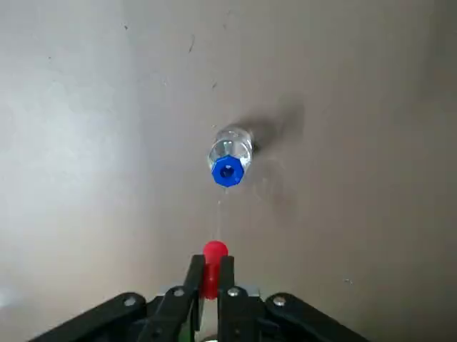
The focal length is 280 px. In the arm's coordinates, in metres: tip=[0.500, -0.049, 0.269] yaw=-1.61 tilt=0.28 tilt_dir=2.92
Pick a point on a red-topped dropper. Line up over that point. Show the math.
Red-topped dropper: at (215, 249)
Spot straight below the gripper: (217, 248)
Offset right in the image ≈ -0.001 m
Offset up in the image ≈ 0.005 m
Image right, in the arm's axes = (cos(yaw), sin(yaw)) = (cos(-1.61), sin(-1.61)) = (-0.039, -0.999)
Image up, in the arm's axes = (-sin(yaw), cos(yaw)) = (0.999, -0.039)
Move = offset right * image right + offset up * image up = -0.001 * (-0.039, -0.999) + 0.005 * (0.999, -0.039) = (0.005, 0.001) m
New position = tip + move = (0.500, -0.049) + (0.005, 0.001) = (0.505, -0.048) m
Length of the move = sqrt(0.005^2 + 0.001^2) = 0.005 m
Lined up before the move (within 0.02 m)? 0.005 < 0.02, so yes
